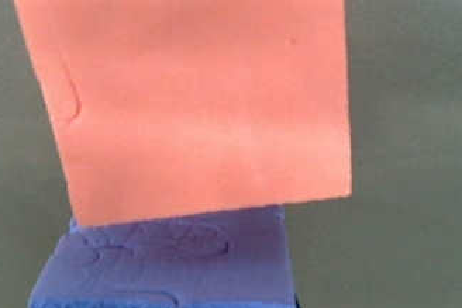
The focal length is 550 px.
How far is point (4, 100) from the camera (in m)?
0.166
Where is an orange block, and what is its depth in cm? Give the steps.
Pixel: (182, 13)
Opposite edges: (35, 70), (344, 33)
Apparent size = √((344 - 35)² + (70 - 33)²) = 311 px
Physical size ≈ 5.7 cm
Distance from the camera = focal length × physical size / apparent size = 550 × 5.7 / 311 = 10.1 cm
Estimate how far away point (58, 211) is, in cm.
18.2
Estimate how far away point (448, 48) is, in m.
0.159
